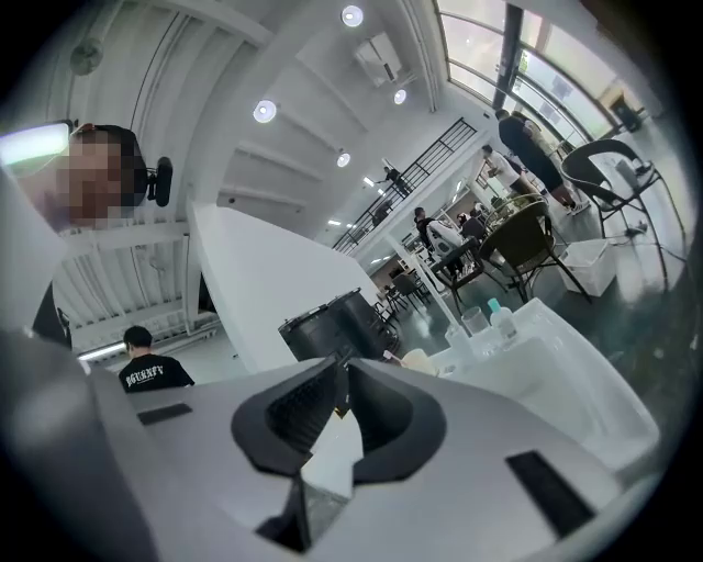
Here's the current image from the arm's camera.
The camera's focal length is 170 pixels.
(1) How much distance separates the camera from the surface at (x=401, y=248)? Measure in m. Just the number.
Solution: 5.42
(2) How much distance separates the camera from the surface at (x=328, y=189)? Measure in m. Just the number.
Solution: 6.38
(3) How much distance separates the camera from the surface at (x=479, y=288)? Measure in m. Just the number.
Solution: 1.85
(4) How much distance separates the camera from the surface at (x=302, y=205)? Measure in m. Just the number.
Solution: 6.49
